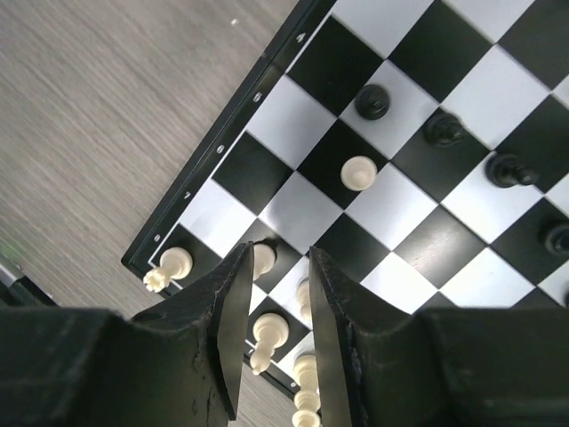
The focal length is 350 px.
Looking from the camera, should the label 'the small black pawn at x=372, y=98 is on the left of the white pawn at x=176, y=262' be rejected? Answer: yes
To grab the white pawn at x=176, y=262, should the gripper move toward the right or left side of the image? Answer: left
